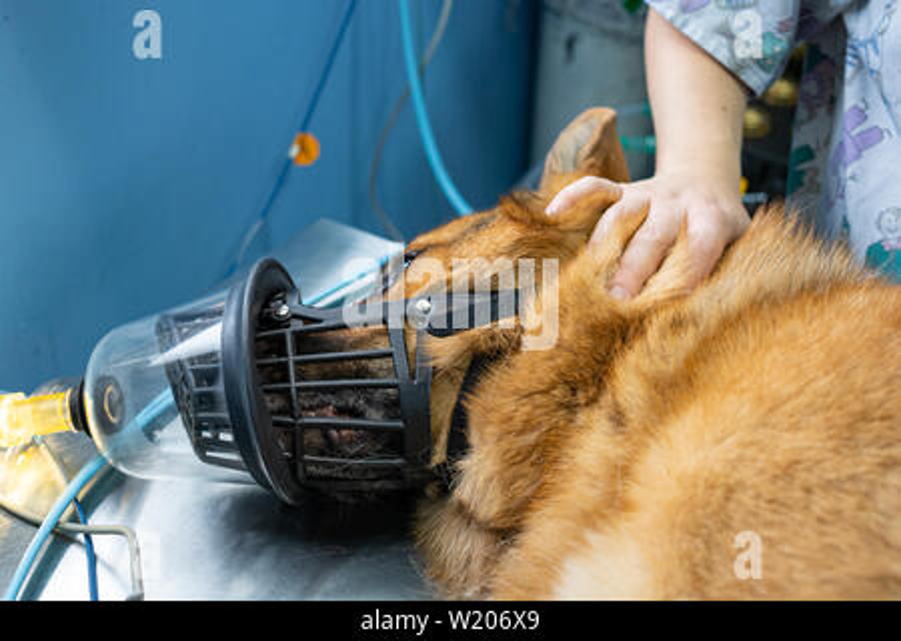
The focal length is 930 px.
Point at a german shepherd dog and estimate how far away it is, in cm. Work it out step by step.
Location: (665, 413)
Edge pixels: (349, 337), (897, 453)
Size in the image = √((897 − 349)² + (453 − 337)²) = 560 px
Real size ≈ 37.0 cm
Depth = focal length × real size / size in the image = 930 × 37.0 / 560 = 61.4 cm
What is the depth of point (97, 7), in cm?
80.5
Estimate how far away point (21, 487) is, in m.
0.729
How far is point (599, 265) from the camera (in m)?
0.698
